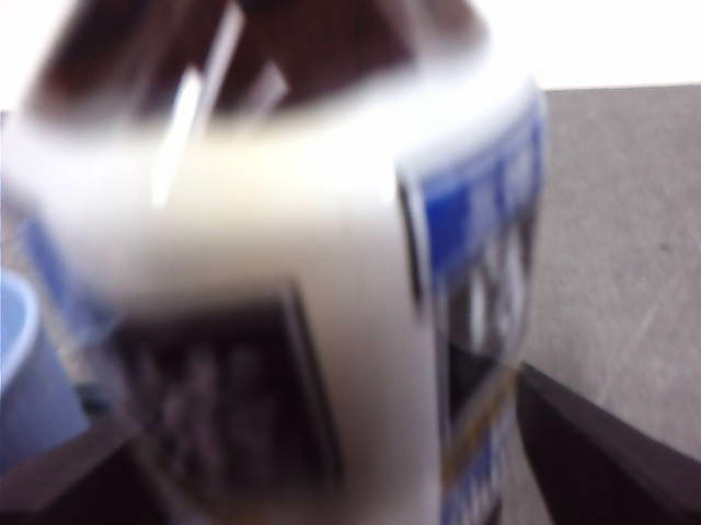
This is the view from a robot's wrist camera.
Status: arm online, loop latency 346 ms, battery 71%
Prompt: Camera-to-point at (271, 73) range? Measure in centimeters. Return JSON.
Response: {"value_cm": 8.4}

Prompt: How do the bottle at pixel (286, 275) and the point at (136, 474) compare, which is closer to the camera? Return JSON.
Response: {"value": "bottle at pixel (286, 275)"}

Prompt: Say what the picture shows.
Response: The picture shows a blurred close-up of a dark container with a white and blue label, in front of a grey surface.

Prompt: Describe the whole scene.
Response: A blurry, dark brown bottle-like container with a white and blue label fills most of the view, between the dark gripper fingers. Part of a light blue, cup-like object is at the left edge. Behind them is a plain grey surface with a bright white area at the top.

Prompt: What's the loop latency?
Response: 346 ms

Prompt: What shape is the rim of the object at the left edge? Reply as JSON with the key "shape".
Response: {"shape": "round"}

